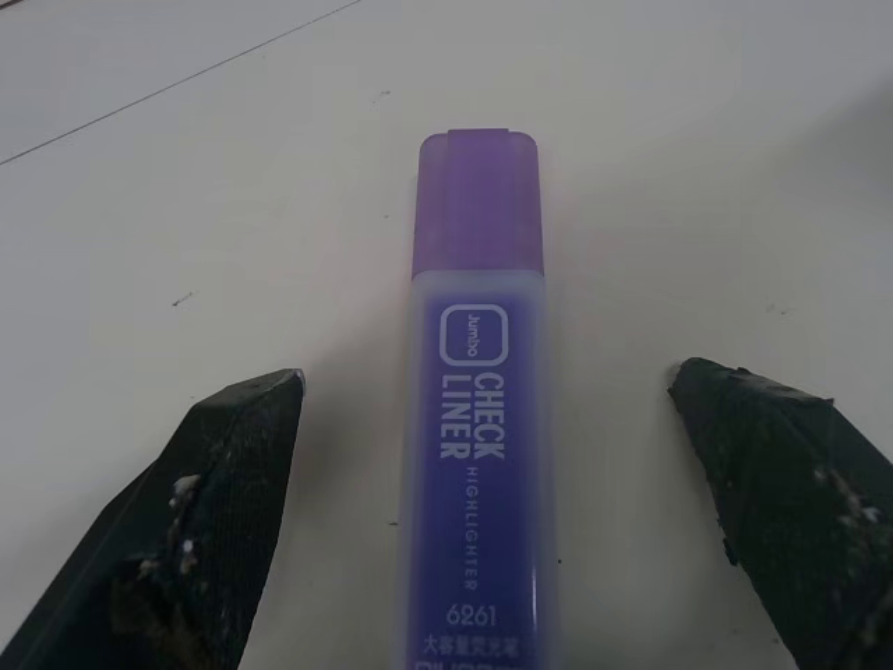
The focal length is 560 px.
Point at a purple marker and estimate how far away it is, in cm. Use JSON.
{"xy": [479, 559], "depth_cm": 8.0}
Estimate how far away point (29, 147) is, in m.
0.137
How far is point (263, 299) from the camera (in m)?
0.112
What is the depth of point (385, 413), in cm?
10.0
